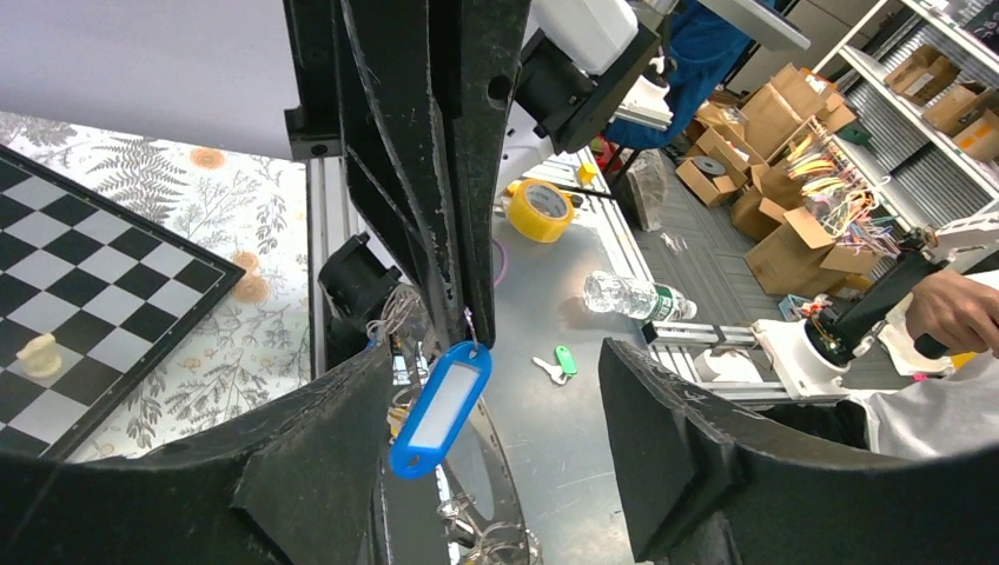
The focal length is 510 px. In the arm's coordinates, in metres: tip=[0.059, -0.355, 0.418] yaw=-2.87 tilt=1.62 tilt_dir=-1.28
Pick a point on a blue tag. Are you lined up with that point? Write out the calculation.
Blue tag: pixel (463, 370)
Spot straight below the gripper: (477, 375)
Gap right in the picture ≈ -0.004 m
Gap up in the picture ≈ 0.000 m
Picture right, in the arm's axes = (cos(yaw), sin(yaw)) = (cos(-2.87), sin(-2.87)) = (-0.963, -0.268)
Picture up, in the arm's axes = (-sin(yaw), cos(yaw)) = (0.268, -0.963)
Move = gap right × picture right + gap up × picture up = -0.004 × (-0.963, -0.268) + 0.000 × (0.268, -0.963) = (0.004, 0.001) m
Goal = tip + move = (0.059, -0.355) + (0.004, 0.001) = (0.063, -0.354) m
Length of the move = √(0.004² + 0.001²) = 0.004 m
Lined up (within 0.02 m)? 0.004 < 0.02, so yes
